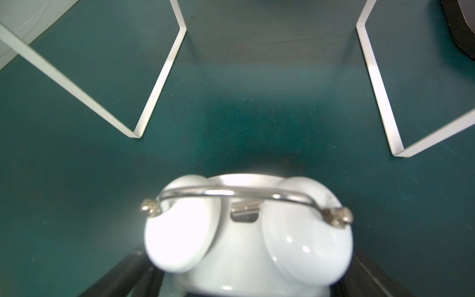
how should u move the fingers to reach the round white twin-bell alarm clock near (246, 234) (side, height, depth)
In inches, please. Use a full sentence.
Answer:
In gripper coordinates, the offset from the fingertips to the round white twin-bell alarm clock near (246, 234) is 0.1 inches left, 1.1 inches up and 0.6 inches back.
